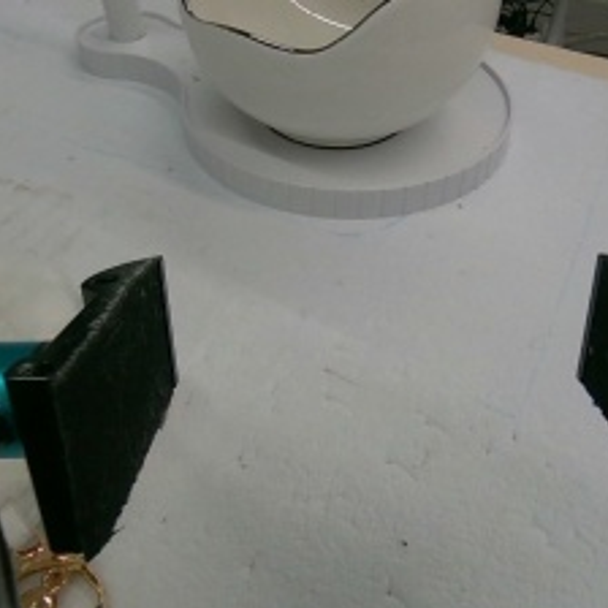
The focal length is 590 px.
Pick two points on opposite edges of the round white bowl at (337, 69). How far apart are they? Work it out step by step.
Real span ≈ 11.3 cm
Opposite edges: (202, 73), (473, 73)
Span in pixels = 473 − 202 = 271 px
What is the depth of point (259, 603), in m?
0.15
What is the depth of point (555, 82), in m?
0.34
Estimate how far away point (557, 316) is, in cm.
22.3
